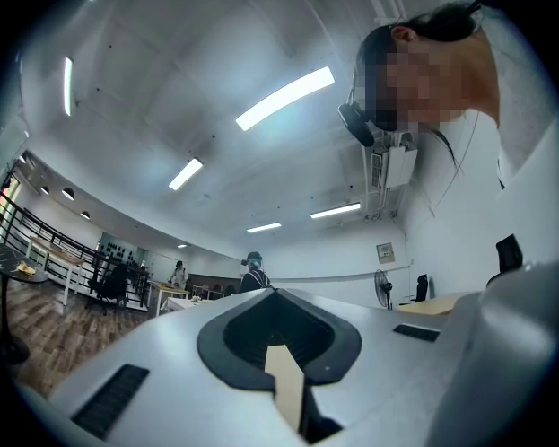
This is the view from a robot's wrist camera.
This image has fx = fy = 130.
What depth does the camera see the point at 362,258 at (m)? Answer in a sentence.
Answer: The estimated depth of the point at 362,258 from the camera is 3.67m.
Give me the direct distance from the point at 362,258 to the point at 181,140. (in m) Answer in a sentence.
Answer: The vector from the point at 362,258 to the point at 181,140 has a length of 5.65m.
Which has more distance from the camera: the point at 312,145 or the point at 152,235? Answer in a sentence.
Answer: Given the point at 152,235 and the point at 312,145, the farther one from the lens is the point at 152,235.
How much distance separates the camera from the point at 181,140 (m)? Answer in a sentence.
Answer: The point at 181,140 sits 2.28m from the camera.
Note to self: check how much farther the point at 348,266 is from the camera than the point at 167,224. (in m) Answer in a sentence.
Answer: The extra depth of the point at 348,266 over the point at 167,224 is 0.59m.
